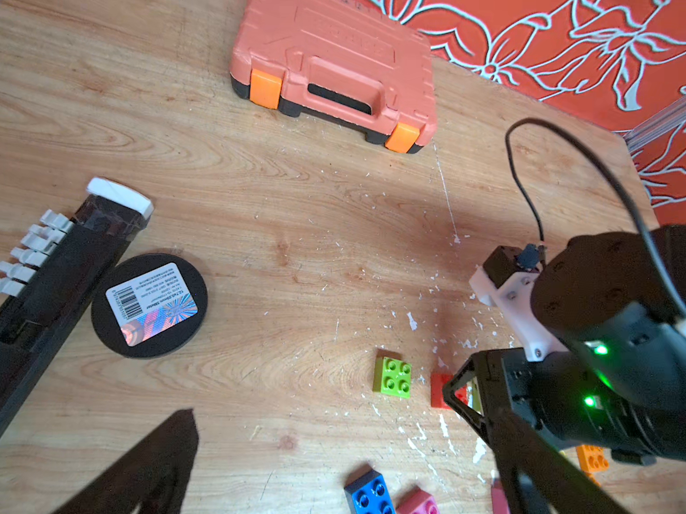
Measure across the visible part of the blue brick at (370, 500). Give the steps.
Actual size ≈ 3.5 cm
Edges: (350, 507), (389, 495)
Size in pixels = √((389 - 350)² + (507 - 495)²) = 41 px
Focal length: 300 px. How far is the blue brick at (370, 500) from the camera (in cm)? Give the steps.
Distance from the camera = focal length × actual size / size in pixels = 300 × 3.5 / 41 = 25.6 cm
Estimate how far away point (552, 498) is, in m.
0.07
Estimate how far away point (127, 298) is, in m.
0.24
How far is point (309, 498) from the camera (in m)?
0.25
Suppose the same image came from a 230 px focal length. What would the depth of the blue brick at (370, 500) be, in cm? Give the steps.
Distance from the camera = focal length × actual size / size in pixels = 230 × 3.5 / 41 = 19.6 cm
